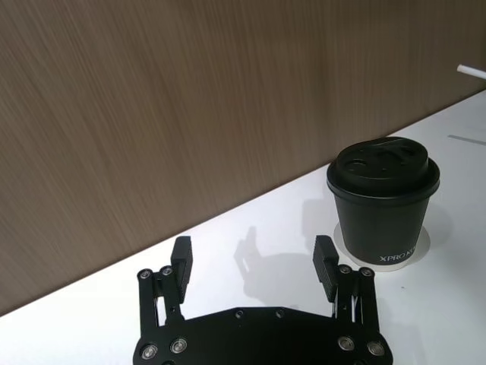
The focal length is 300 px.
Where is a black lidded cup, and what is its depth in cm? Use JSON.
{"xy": [384, 201], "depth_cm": 22.9}
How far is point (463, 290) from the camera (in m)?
0.251
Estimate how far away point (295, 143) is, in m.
0.443
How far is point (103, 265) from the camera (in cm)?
37.6
